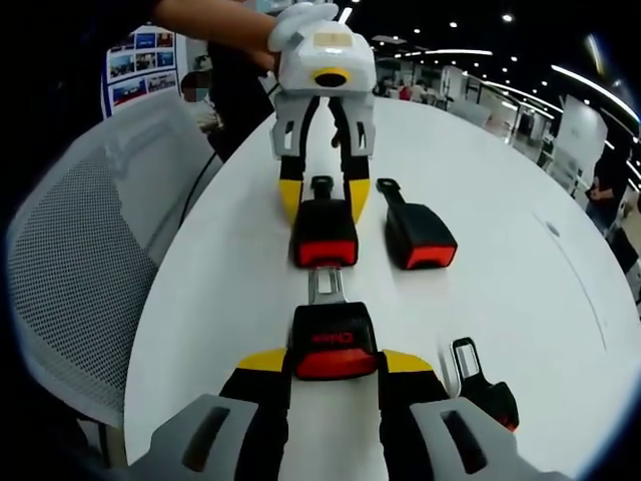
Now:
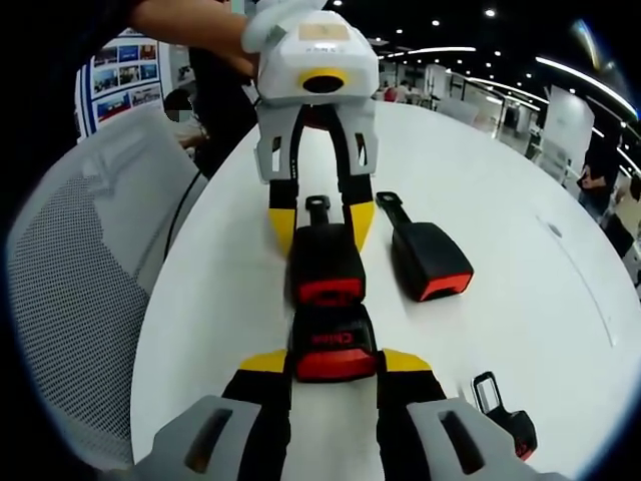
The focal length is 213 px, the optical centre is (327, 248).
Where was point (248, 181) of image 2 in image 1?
[261, 164]
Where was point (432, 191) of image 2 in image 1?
[430, 182]
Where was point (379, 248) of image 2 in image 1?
[375, 225]
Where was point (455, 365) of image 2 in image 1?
[435, 329]
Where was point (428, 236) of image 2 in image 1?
[418, 215]
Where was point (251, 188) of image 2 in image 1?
[263, 170]
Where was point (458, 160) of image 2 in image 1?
[461, 157]
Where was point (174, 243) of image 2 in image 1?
[189, 214]
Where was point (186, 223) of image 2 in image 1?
[201, 198]
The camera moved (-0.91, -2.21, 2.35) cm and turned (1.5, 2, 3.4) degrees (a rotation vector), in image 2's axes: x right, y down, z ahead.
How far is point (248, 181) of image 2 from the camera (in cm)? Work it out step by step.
Same point in image 1: (261, 164)
Lens distortion: too large to triangulate
Estimated depth ≈ 30.8 cm
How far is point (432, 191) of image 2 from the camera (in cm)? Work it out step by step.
Same point in image 1: (430, 182)
Lens distortion: too large to triangulate
Estimated depth ≈ 27.9 cm
